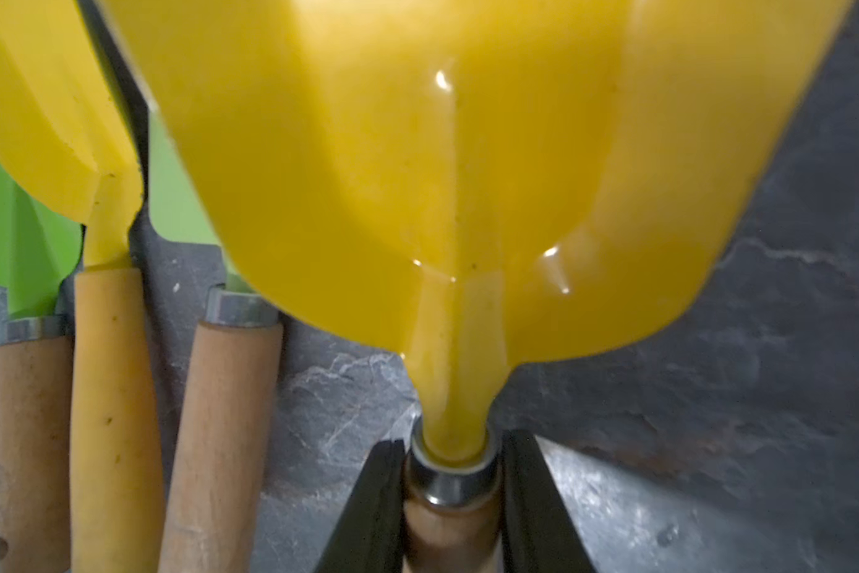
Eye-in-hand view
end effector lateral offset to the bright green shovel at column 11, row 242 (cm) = left 17.3
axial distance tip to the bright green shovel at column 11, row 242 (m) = 0.080
